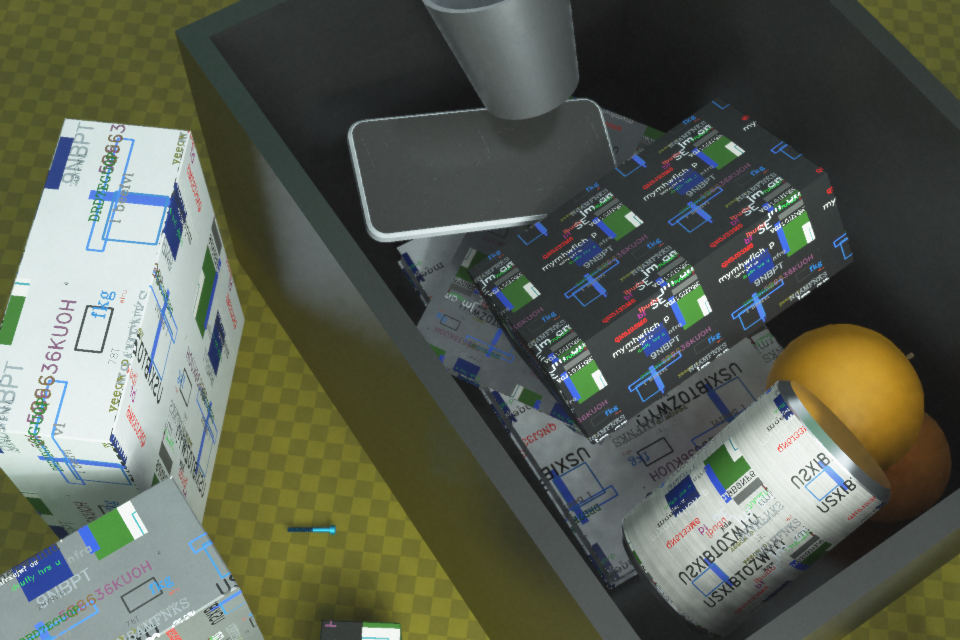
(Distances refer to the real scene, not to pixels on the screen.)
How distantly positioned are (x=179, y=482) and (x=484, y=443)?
0.22m

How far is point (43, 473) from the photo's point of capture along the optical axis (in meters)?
0.60

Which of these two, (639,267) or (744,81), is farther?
(744,81)

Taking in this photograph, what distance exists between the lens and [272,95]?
0.70 metres

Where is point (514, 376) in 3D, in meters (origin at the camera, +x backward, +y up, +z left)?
(-0.753, -0.033, -0.020)

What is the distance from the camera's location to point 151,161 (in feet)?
2.05

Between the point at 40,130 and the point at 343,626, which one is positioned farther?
the point at 40,130

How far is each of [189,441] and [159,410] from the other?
7.1cm

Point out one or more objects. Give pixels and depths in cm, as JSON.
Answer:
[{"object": "box", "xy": [664, 265], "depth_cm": 61.9}, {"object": "phone", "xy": [474, 168], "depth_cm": 69.1}]

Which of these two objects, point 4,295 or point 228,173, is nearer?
point 228,173

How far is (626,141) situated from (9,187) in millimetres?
404

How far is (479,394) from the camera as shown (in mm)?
787

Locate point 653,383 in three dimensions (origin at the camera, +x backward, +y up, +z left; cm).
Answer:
(-64.2, -3.2, -8.6)

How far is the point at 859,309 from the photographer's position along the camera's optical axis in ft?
2.54

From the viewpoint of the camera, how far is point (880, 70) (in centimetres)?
64.9

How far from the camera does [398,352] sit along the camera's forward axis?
0.56 m

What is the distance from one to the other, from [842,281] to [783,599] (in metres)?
0.19

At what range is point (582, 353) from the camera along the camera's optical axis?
24.03 inches
